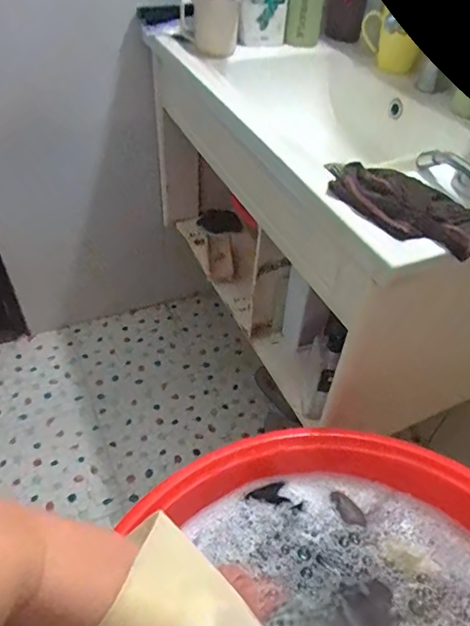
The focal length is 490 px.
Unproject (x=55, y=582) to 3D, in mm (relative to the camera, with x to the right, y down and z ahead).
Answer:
(-103, 155, 277)

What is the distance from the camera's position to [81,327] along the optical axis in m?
1.454

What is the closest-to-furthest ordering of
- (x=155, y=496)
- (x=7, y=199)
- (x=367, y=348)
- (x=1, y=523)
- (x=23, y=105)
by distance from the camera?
(x=1, y=523)
(x=155, y=496)
(x=367, y=348)
(x=23, y=105)
(x=7, y=199)

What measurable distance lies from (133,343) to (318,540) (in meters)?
0.989

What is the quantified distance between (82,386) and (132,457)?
0.852 feet

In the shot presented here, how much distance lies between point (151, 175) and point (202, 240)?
288mm

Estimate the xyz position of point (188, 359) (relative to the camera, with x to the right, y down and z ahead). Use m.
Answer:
(-0.132, 0.134, 1.388)

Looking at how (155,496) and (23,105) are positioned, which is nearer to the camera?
(155,496)

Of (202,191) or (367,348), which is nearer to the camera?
(367,348)

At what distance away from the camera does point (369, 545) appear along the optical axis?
1.741 feet

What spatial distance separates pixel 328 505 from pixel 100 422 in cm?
81.6

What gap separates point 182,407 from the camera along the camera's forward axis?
4.224 feet

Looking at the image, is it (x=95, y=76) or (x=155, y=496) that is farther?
(x=95, y=76)

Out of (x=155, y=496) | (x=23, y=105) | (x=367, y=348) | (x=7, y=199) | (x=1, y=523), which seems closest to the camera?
(x=1, y=523)

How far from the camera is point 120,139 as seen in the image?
1265mm

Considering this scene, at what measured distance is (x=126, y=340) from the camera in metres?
1.432

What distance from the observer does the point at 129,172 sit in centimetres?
137.2

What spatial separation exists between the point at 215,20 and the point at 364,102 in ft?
1.084

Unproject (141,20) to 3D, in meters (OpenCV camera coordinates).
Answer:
(-0.185, -0.582, 0.986)

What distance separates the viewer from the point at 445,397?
2.916ft

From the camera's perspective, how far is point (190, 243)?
4.199 ft

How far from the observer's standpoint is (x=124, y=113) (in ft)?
3.916

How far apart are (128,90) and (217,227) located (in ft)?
1.280
